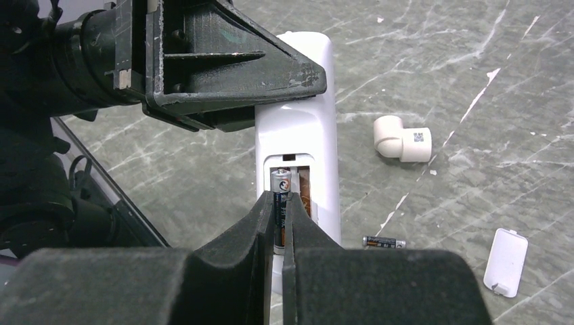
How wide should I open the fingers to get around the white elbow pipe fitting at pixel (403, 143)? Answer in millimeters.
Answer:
58 millimeters
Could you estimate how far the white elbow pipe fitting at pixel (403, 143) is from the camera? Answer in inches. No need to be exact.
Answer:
About 12 inches.
